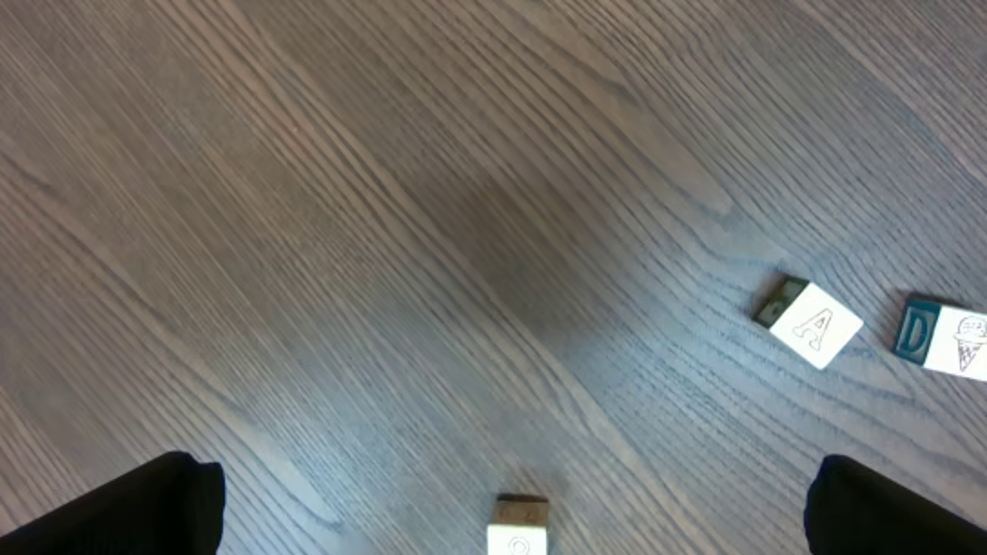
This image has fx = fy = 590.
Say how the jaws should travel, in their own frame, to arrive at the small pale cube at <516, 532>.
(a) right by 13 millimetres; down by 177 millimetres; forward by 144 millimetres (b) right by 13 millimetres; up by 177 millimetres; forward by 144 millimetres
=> (a) right by 13 millimetres; down by 177 millimetres; forward by 144 millimetres
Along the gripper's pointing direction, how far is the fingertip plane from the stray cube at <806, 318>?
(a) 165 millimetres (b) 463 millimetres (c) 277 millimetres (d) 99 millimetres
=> (a) 165 millimetres
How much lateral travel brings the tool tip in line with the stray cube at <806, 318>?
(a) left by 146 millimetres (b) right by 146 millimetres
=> (b) right by 146 millimetres
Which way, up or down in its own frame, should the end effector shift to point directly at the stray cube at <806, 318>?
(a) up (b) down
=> (b) down
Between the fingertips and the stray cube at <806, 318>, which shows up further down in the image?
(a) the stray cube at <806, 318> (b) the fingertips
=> (b) the fingertips
